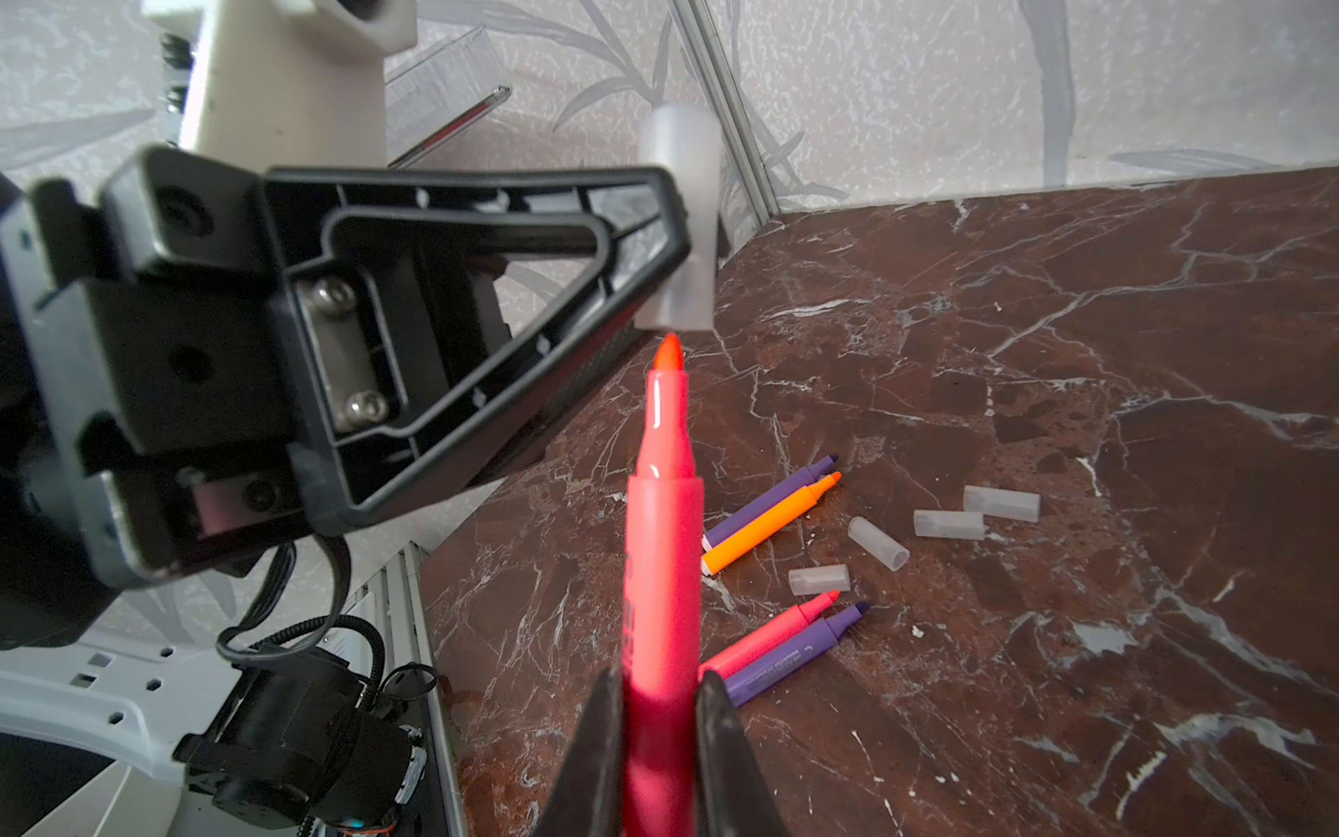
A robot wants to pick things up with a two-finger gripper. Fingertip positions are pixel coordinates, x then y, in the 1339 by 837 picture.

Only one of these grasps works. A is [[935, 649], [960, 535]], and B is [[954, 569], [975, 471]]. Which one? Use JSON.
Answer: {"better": "B", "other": "finger_hits_object"}

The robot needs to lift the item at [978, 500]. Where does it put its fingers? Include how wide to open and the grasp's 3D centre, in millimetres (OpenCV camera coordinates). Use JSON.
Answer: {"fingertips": [[974, 479], [976, 559]], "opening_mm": 54, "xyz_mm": [197, 54, 286]}

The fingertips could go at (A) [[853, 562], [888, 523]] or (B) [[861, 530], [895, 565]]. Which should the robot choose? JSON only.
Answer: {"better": "A", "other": "too_narrow"}

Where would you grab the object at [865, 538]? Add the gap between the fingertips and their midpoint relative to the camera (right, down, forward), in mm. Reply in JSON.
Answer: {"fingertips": [[860, 565], [893, 529]], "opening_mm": 32, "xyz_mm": [146, 76, 305]}

